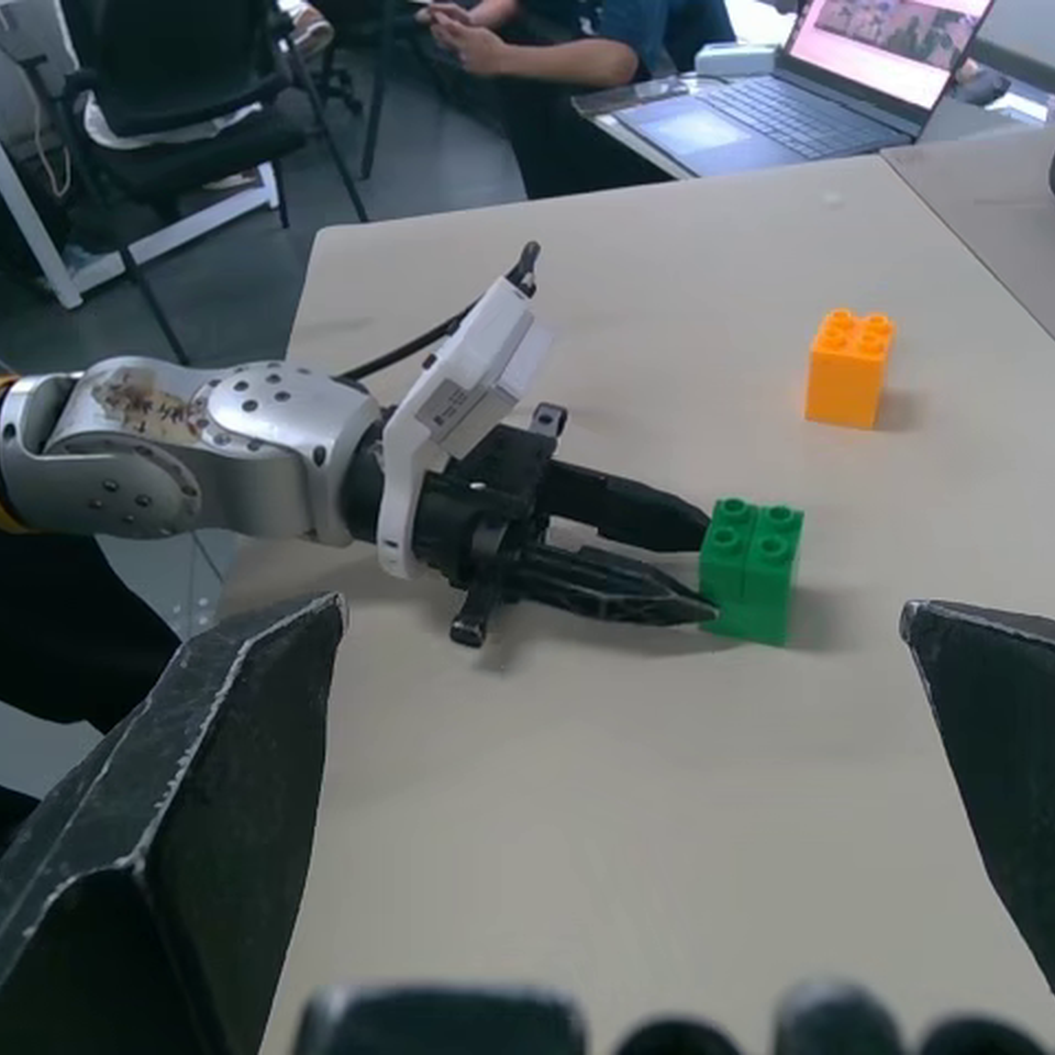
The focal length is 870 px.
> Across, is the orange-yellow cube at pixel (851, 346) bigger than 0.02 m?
yes
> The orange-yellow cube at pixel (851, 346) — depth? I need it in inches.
14.9 in
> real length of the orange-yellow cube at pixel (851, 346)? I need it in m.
0.050 m
